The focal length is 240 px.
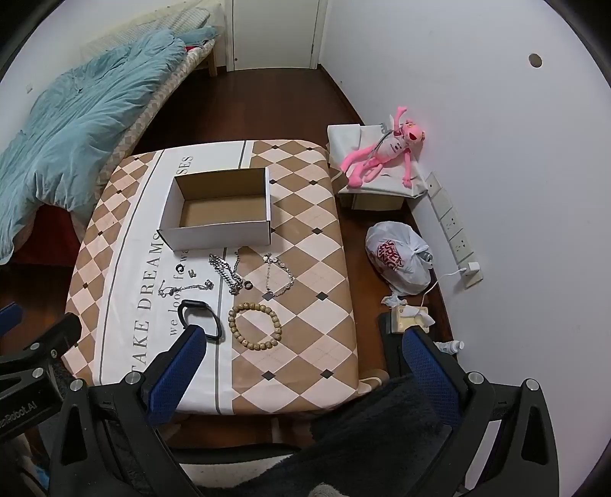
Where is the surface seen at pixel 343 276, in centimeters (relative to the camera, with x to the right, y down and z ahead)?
(6.7, 2.7, 39.2)

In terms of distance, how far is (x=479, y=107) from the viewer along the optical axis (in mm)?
454

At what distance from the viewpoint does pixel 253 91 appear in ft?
5.044

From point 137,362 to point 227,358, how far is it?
16.1cm

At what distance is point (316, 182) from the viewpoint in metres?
0.480

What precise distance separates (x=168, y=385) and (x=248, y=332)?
0.903ft

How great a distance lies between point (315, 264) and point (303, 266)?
2.1 centimetres

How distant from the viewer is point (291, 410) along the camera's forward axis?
0.953 feet

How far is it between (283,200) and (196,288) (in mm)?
234

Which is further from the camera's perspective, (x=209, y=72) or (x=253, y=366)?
(x=209, y=72)

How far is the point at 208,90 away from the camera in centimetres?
153.0

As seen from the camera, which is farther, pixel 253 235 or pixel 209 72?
pixel 209 72

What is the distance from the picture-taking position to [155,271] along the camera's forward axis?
357mm

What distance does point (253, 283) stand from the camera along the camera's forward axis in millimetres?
370

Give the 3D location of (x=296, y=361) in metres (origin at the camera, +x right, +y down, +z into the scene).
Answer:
(-0.010, 0.147, 0.323)

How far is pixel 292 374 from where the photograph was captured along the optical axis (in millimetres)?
314

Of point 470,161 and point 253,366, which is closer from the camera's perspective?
point 253,366
